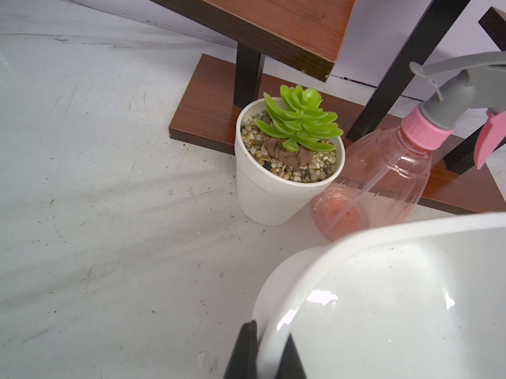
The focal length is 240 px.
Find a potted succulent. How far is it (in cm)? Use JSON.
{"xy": [287, 144], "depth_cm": 18.7}
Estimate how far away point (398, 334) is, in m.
0.14
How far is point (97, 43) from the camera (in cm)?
32.3
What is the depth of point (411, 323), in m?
0.15
